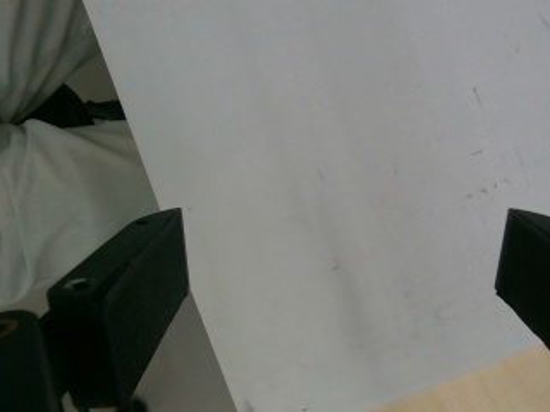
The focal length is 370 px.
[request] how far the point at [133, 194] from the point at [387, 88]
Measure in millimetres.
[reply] ~281 mm
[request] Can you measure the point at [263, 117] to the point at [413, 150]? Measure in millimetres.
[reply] ~108 mm
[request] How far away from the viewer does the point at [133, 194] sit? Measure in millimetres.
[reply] ~406 mm
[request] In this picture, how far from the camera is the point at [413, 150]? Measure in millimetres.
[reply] ~256 mm
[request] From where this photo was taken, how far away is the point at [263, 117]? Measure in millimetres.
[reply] ~263 mm
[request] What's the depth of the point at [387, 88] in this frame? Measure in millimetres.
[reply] ~258 mm
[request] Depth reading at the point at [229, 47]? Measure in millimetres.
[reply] ~266 mm
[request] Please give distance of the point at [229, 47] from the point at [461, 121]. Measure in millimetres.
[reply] ~172 mm
